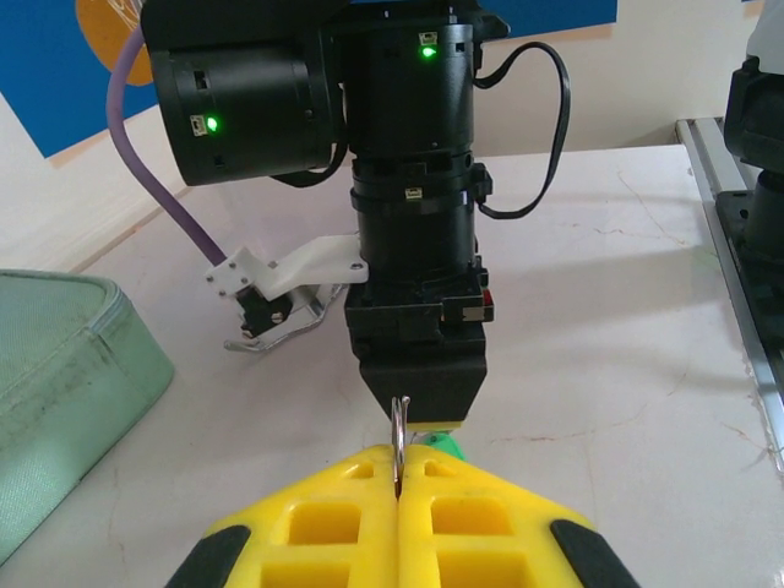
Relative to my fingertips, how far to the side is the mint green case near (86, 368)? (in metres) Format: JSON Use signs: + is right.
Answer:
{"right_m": -0.212}
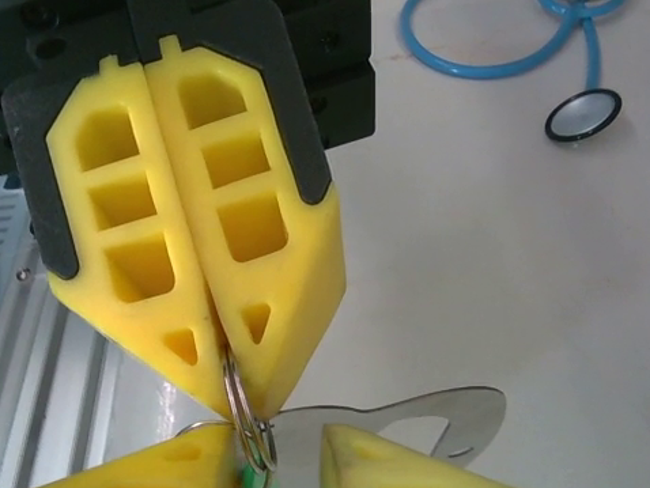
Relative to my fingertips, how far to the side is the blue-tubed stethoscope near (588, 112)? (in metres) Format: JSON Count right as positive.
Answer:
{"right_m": 0.202}
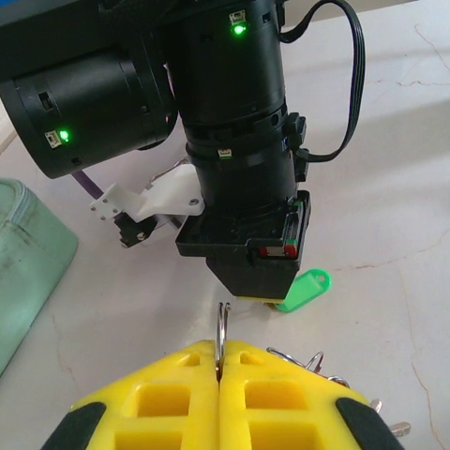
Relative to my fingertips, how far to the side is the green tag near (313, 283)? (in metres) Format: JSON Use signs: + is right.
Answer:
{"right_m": 0.074}
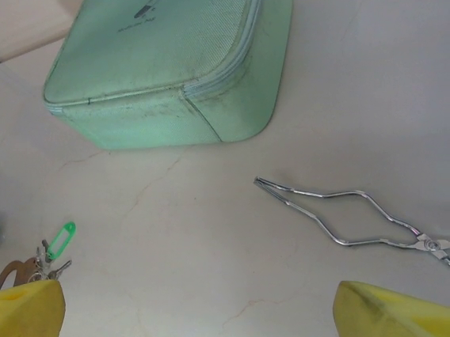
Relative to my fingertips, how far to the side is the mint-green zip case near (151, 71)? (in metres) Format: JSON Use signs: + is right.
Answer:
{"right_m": -0.042}
